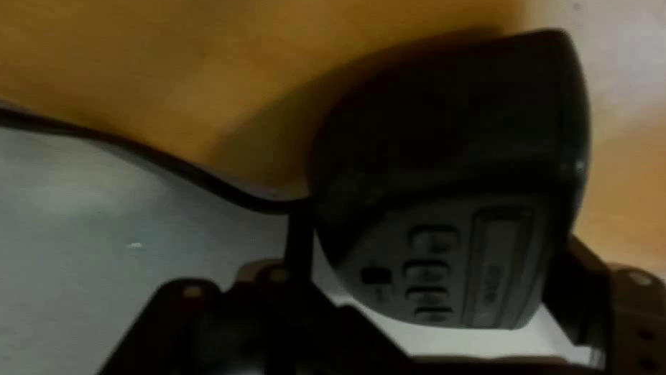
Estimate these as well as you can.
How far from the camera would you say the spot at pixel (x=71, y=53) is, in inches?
It's 4.5 in away.

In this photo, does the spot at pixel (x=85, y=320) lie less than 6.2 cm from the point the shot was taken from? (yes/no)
no

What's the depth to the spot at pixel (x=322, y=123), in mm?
144 mm.

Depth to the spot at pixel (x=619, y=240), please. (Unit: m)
Its depth is about 0.228 m.

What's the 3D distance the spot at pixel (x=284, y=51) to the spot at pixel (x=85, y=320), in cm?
8.7 cm or so.

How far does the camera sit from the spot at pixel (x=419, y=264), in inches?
The spot at pixel (x=419, y=264) sits about 5.2 in away.

